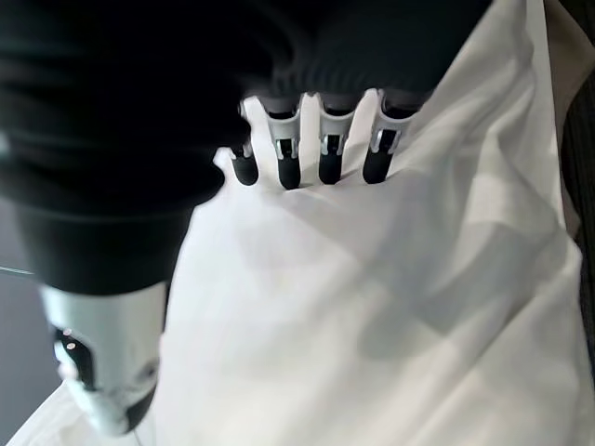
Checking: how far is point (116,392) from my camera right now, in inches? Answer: approximately 3.2 in
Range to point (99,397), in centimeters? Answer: approximately 7.9 cm
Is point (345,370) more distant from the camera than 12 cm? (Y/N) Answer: Y
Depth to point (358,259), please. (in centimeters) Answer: approximately 17.2 cm
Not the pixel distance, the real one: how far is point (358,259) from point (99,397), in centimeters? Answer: approximately 13.5 cm
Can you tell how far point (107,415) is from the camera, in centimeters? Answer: approximately 8.5 cm
